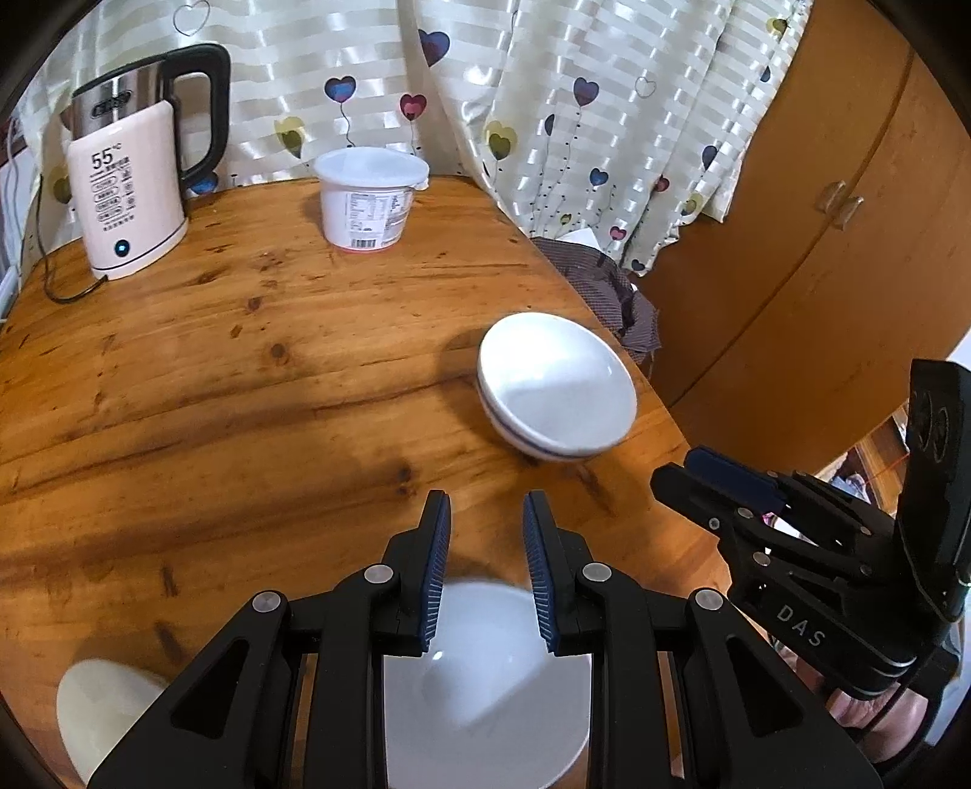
To grasp the white dish at (x=551, y=379), what opening width is needed?
Answer: 0.111 m
What's the depth of the white dish at (x=551, y=379) in this frame?
Answer: 0.274 m
